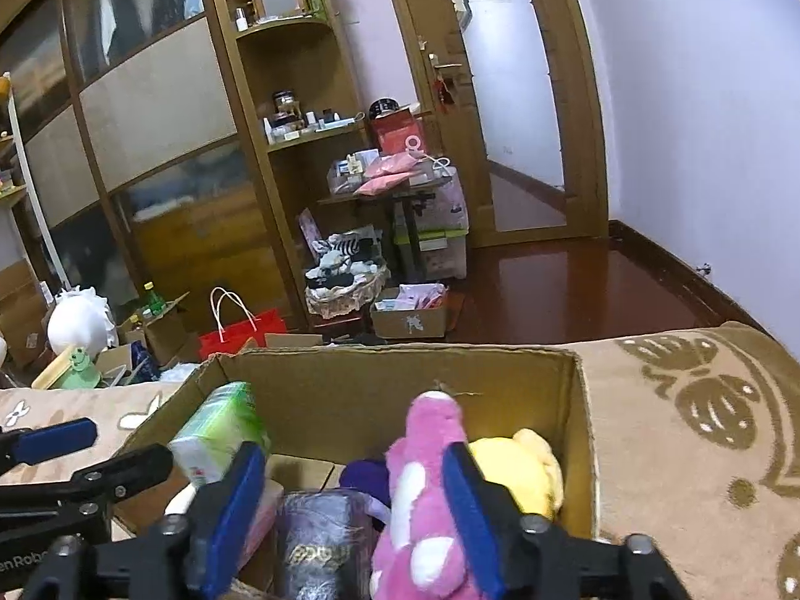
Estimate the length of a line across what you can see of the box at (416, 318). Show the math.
Physical size ≈ 23.3 cm
Edge pixels: (372, 322), (446, 317)
Size in pixels = sqrt((446 - 372)^2 + (322 - 317)^2) = 74 px
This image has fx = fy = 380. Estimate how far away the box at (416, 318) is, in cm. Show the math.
Distance from the camera = focal length * physical size / size in pixels = 380 * 23.3 / 74 = 119.6 cm
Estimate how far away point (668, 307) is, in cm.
107.2
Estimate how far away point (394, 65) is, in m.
1.339
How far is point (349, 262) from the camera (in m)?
1.253
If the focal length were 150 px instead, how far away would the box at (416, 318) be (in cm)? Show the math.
Distance from the camera = focal length * physical size / size in pixels = 150 * 23.3 / 74 = 47.2 cm
